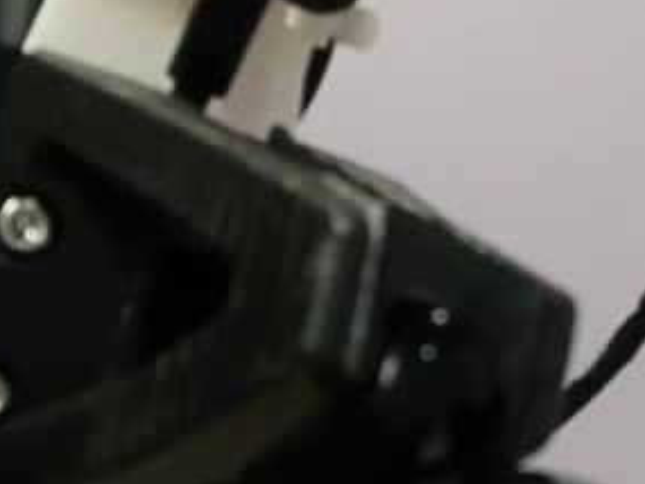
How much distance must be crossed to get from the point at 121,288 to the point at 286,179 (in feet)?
0.125

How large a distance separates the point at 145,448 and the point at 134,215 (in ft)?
0.124

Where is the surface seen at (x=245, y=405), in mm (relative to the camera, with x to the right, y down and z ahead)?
(-7, 14, 98)

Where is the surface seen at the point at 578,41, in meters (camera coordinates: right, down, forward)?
(0.175, -0.139, 0.783)

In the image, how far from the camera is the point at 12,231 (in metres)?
0.136

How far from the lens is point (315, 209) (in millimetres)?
100

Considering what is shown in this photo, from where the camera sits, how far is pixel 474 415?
0.093m

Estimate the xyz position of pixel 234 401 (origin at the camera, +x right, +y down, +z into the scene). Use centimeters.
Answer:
(-0.8, 1.4, 9.8)

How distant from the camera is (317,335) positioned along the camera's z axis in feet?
0.301

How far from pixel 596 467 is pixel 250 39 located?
0.726 m

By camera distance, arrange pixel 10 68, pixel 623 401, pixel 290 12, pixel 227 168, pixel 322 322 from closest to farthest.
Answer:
pixel 322 322
pixel 227 168
pixel 10 68
pixel 290 12
pixel 623 401

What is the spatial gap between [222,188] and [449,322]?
3.0cm

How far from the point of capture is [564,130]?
791 millimetres

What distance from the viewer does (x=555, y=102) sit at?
786mm

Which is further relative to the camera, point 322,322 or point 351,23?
point 351,23

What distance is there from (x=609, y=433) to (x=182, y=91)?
720 mm

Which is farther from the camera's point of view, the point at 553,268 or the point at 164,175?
the point at 553,268

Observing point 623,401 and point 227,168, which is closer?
point 227,168

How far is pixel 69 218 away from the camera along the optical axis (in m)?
0.137

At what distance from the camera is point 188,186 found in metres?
0.117

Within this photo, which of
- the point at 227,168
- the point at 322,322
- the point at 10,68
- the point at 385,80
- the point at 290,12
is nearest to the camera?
the point at 322,322

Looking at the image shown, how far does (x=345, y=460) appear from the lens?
9.6cm

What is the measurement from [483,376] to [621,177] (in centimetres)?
74.1
